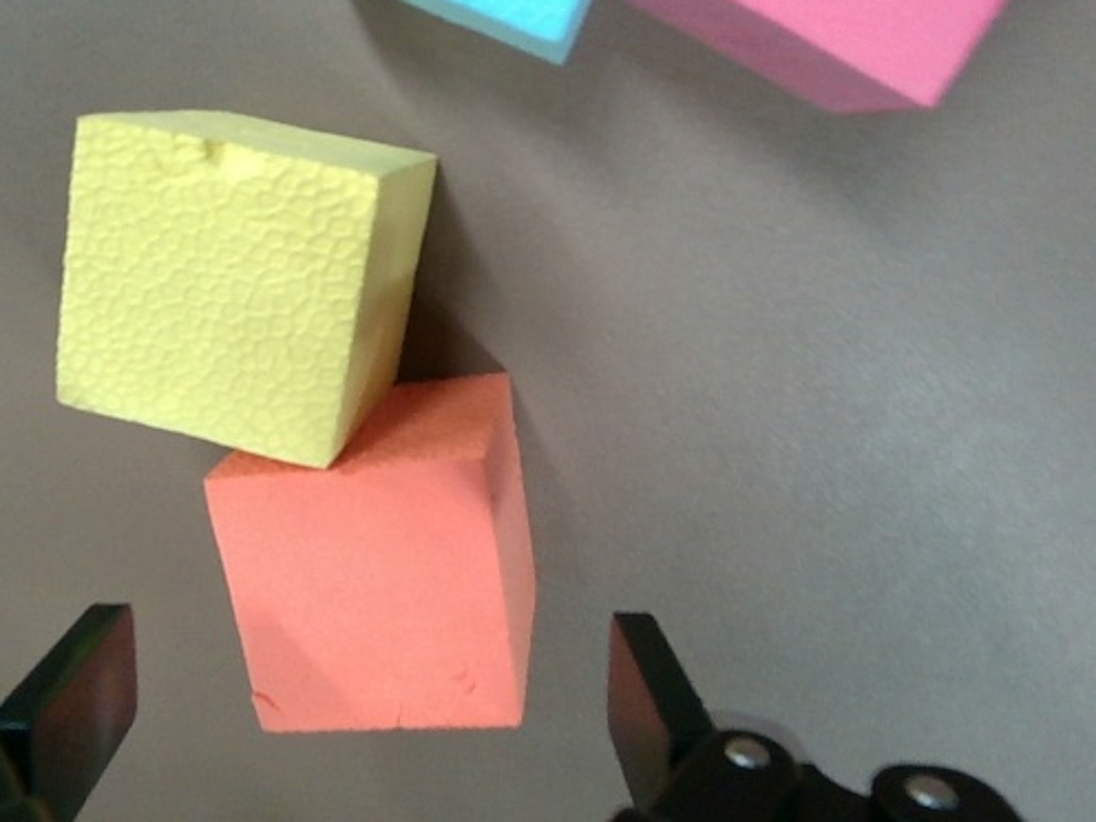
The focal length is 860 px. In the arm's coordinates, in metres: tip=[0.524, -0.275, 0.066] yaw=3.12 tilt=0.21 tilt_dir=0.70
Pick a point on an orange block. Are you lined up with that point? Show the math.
Orange block: pixel (372, 562)
Where the gripper would land: (388, 618)
Gap right in the picture ≈ -0.003 m
Gap up in the picture ≈ 0.013 m
Picture right, in the arm's axes = (cos(yaw), sin(yaw)) = (cos(3.12), sin(3.12)) = (-1.000, 0.022)
Picture up, in the arm's axes = (-sin(yaw), cos(yaw)) = (-0.022, -1.000)
Move = gap right × picture right + gap up × picture up = -0.003 × (-1.000, 0.022) + 0.013 × (-0.022, -1.000) = (0.003, -0.013) m
New position = tip + move = (0.524, -0.275) + (0.003, -0.013) = (0.527, -0.288) m
Length of the move = √(0.003² + (-0.013)²) = 0.013 m
Lined up (within 0.02 m)? 0.013 < 0.02, so yes
